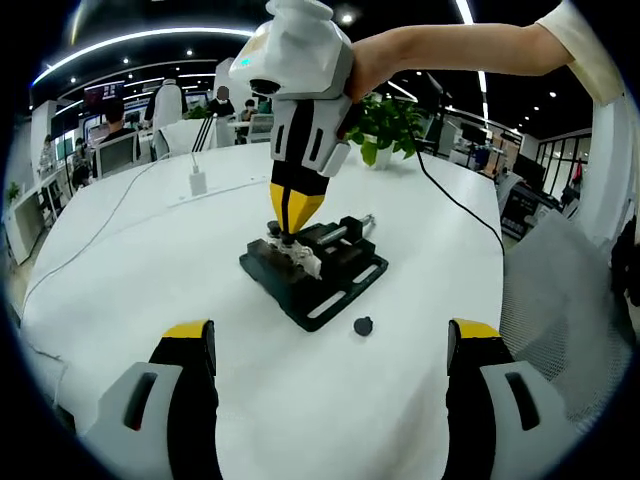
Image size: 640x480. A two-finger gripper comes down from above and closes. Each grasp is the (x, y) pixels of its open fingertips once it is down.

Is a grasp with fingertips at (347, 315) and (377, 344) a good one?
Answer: Yes

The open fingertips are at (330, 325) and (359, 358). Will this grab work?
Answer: No

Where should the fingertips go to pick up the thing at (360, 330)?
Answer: [[343, 321], [381, 336]]

